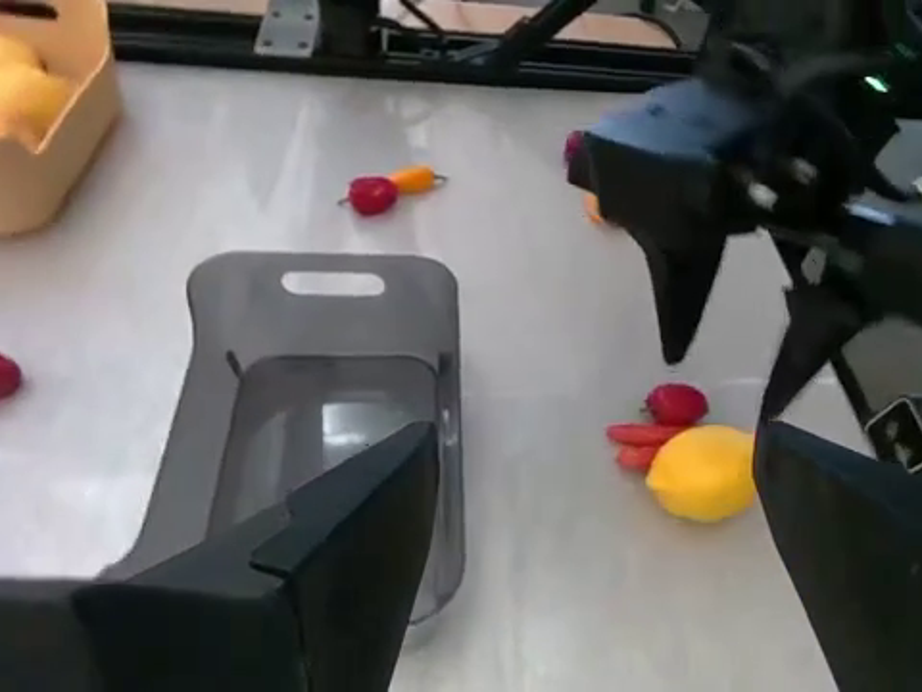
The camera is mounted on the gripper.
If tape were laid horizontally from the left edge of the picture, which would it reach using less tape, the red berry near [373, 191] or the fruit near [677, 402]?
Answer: the red berry
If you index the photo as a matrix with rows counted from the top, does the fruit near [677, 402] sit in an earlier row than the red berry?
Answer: no
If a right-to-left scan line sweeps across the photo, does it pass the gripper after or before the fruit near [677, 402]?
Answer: after
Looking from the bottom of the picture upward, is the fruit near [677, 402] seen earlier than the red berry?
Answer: yes
